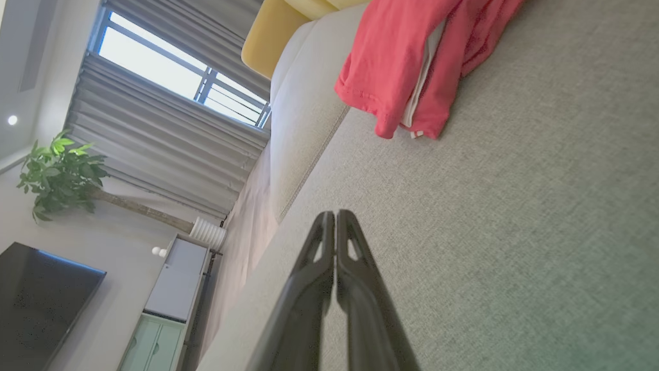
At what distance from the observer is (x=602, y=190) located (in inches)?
4.84

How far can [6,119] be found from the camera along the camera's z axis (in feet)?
9.717

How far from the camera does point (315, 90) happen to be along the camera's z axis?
745mm

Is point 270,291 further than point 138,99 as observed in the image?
No

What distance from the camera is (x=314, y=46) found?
1.125 metres

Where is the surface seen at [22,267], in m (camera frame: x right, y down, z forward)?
(-2.340, 0.623, 2.318)

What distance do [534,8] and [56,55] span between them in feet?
14.086

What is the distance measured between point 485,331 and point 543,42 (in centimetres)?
16.0

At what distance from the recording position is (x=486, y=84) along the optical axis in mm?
201

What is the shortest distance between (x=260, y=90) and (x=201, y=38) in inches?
30.95

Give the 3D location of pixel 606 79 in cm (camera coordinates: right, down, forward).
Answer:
(12.5, -4.8, 13.9)

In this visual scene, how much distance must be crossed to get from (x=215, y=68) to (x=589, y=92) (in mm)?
3848

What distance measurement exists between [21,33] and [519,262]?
3947mm

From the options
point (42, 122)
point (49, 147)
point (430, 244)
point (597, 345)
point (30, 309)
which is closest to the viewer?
point (597, 345)

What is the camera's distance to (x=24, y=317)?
2.041m

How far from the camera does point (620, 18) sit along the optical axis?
0.144m

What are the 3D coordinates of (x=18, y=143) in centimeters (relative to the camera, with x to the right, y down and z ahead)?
(-332.6, -45.3, 329.7)

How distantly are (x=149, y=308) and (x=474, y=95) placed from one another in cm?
271.3

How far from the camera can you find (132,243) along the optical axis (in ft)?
10.375

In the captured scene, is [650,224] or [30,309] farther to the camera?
[30,309]

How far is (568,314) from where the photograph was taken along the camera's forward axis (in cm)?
11.7

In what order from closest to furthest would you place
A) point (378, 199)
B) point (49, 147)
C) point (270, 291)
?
point (378, 199), point (270, 291), point (49, 147)

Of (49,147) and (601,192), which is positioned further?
(49,147)
